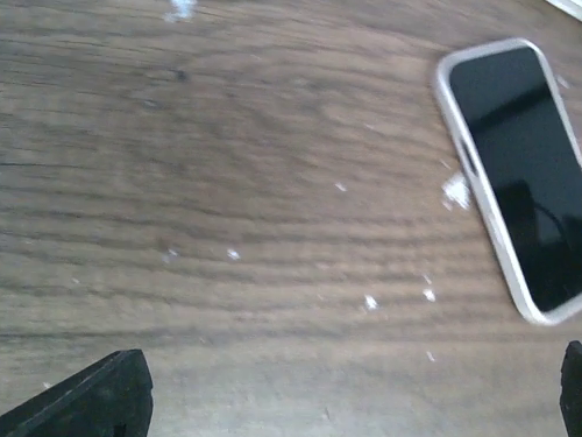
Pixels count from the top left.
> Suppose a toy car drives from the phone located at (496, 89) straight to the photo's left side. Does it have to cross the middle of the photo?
yes
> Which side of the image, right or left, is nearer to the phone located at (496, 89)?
right
